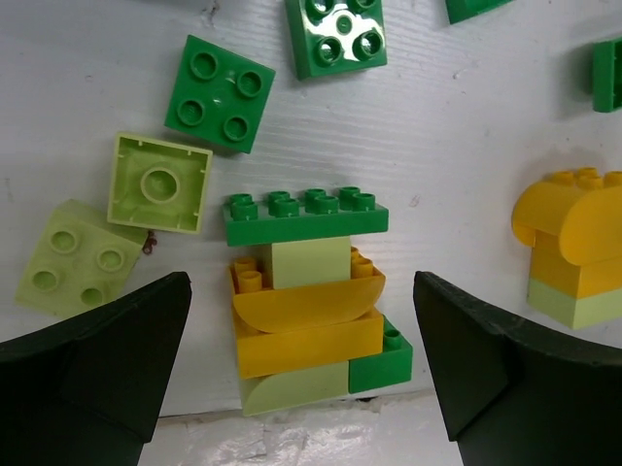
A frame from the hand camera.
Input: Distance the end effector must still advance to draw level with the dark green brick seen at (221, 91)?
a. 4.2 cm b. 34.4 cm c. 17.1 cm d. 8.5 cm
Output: a.
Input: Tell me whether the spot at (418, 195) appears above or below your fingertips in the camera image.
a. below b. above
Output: b.
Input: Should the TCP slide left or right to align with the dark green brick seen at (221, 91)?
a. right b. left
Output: b.
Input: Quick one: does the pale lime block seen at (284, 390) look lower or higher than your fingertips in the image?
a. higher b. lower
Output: b.
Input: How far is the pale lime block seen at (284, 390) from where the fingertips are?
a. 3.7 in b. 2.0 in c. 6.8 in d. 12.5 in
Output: b.
